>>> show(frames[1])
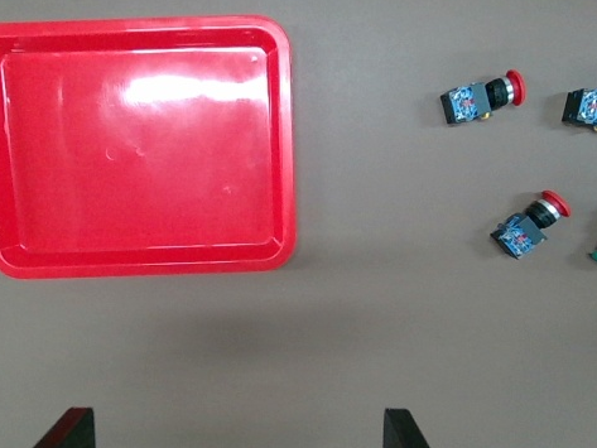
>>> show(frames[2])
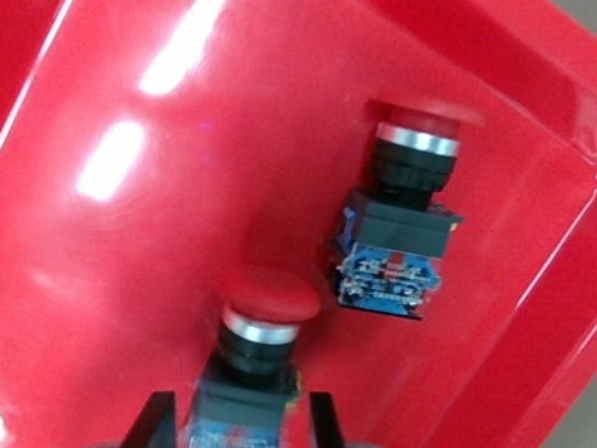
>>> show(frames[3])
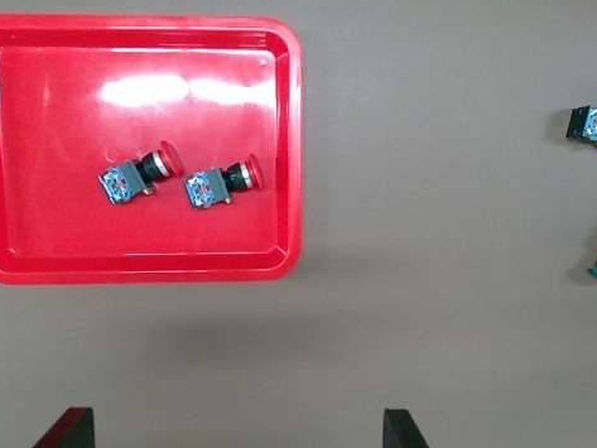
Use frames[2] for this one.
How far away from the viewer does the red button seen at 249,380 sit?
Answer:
17.4 cm
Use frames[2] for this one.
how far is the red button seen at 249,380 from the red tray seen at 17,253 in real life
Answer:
9.9 cm
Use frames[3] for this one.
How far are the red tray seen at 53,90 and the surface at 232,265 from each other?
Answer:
25.7 cm
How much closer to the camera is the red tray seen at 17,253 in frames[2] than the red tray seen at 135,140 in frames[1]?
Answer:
34.7 cm
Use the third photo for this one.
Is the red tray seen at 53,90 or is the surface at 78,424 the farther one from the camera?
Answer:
the red tray seen at 53,90
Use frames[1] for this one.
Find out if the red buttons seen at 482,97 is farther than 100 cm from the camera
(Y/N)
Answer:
N
